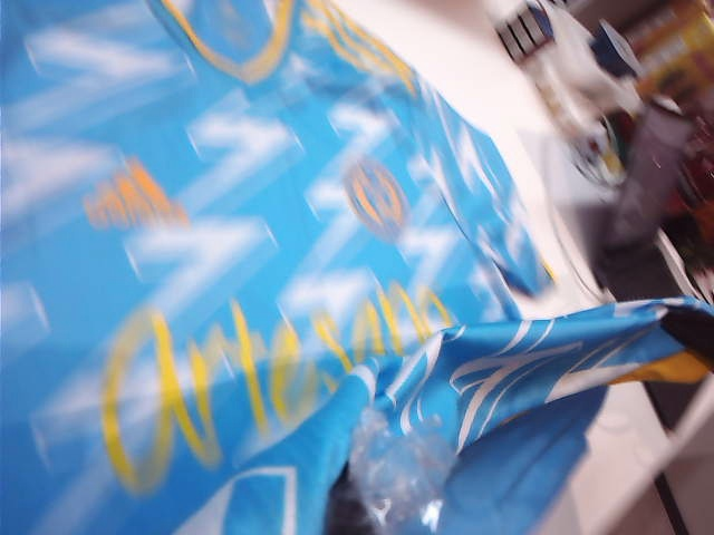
In camera coordinates, the spot at pixel (565, 305) has a depth of 60.0 cm.
The distance from the camera to the spot at pixel (577, 50) is 77.1 cm.
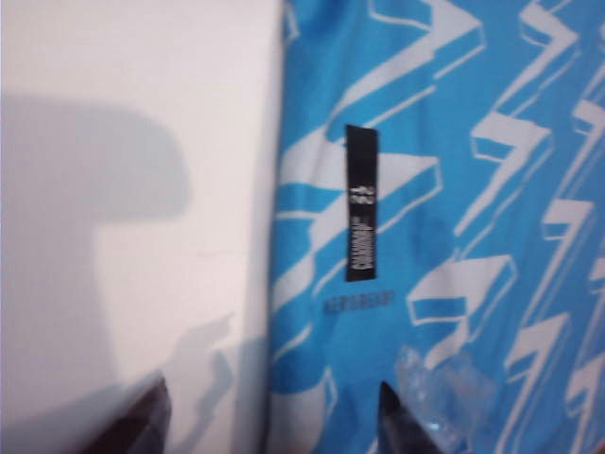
In camera coordinates, the spot at pixel (27, 90) has a depth of 8.9 cm.
The distance from the camera to the spot at pixel (160, 419) is 9.4 cm.
